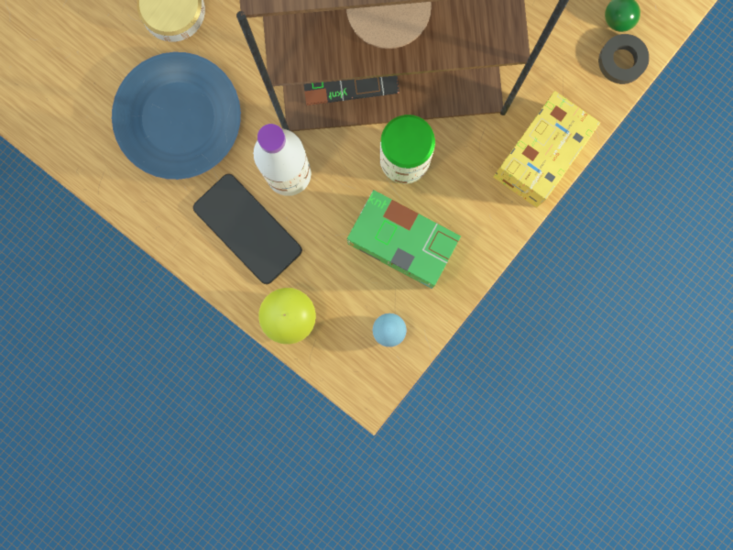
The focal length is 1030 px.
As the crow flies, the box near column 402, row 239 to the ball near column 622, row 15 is 0.41 m.
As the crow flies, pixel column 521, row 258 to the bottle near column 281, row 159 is 0.91 m.
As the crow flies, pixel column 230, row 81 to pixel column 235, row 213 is 0.17 m.
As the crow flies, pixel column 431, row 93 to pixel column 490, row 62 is 0.24 m.
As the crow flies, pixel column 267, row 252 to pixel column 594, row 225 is 0.87 m.
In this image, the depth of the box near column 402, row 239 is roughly 1.28 m.
